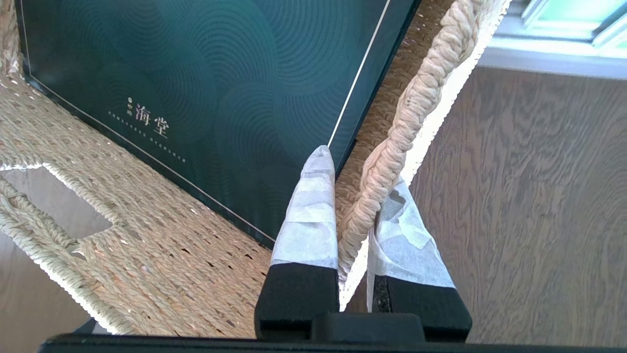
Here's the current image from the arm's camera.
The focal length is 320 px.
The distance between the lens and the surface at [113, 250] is 6.7 inches.
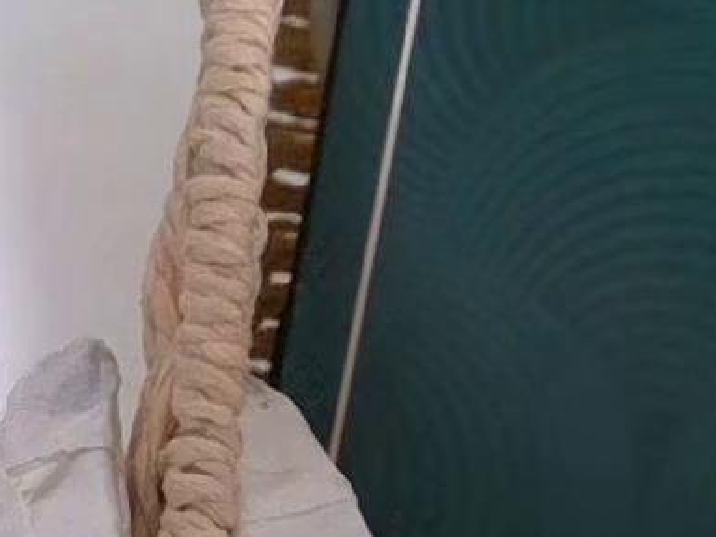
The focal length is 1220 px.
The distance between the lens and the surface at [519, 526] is 7.5 inches.
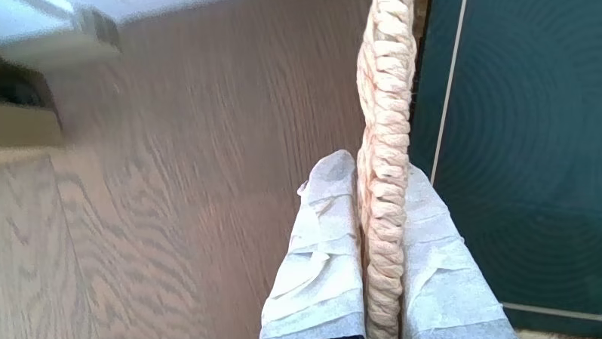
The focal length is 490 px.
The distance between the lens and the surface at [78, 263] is 24.0 inches.
